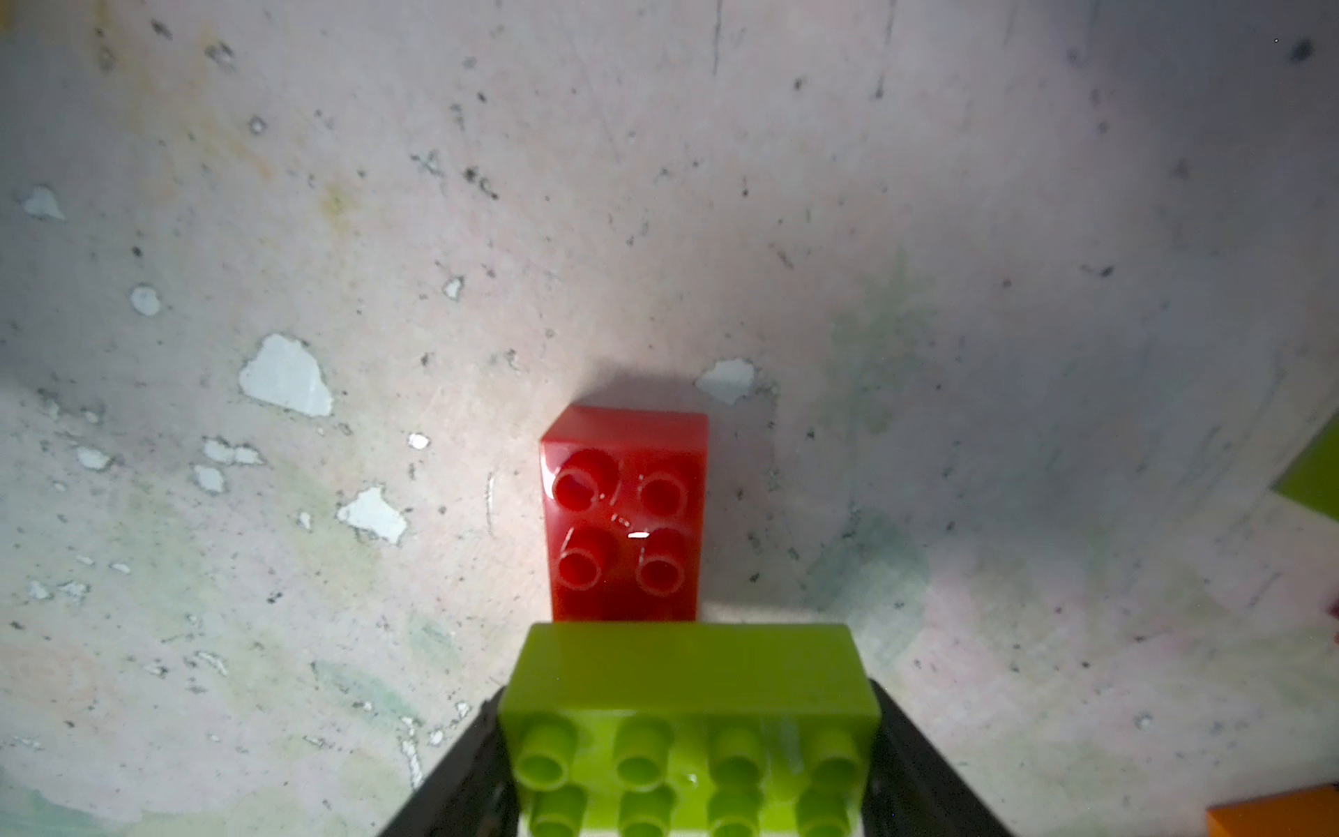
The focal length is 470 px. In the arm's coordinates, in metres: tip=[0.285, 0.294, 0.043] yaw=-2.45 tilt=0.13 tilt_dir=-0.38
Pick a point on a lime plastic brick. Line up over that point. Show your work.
Lime plastic brick: at (690, 724)
Spot straight below the gripper: (678, 700)
Offset right in the image ≈ 0.002 m
Offset up in the image ≈ 0.020 m (as if seen from straight overhead; perspective puts the point's pixel below the landing spot)
Image right, in the arm's axes = (cos(yaw), sin(yaw)) = (cos(-2.45), sin(-2.45)) = (-0.770, -0.638)
Image up, in the arm's axes = (-sin(yaw), cos(yaw)) = (0.638, -0.770)
Move = offset right * image right + offset up * image up = 0.002 * (-0.770, -0.638) + 0.020 * (0.638, -0.770) = (0.011, -0.017) m
Goal = tip + move = (0.285, 0.294) + (0.011, -0.017) = (0.296, 0.277) m
Length of the move = sqrt(0.011^2 + (-0.017)^2) = 0.02025 m
Lined up before the move (within 0.02 m)? 0.02025 >= 0.02, so no
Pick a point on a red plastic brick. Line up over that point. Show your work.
Red plastic brick: at (623, 515)
Spot straight below the gripper: (678, 700)
Offset right in the image ≈ -0.010 m
Offset up in the image ≈ 0.038 m
Image right, in the arm's axes = (cos(yaw), sin(yaw)) = (cos(-2.45), sin(-2.45)) = (-0.770, -0.638)
Image up, in the arm's axes = (-sin(yaw), cos(yaw)) = (0.638, -0.770)
Move = offset right * image right + offset up * image up = -0.010 * (-0.770, -0.638) + 0.038 * (0.638, -0.770) = (0.032, -0.023) m
Goal = tip + move = (0.285, 0.294) + (0.032, -0.023) = (0.317, 0.271) m
Length of the move = sqrt(0.032^2 + (-0.023)^2) = 0.039 m
Lined up before the move (within 0.02 m)? 0.039 >= 0.02, so no
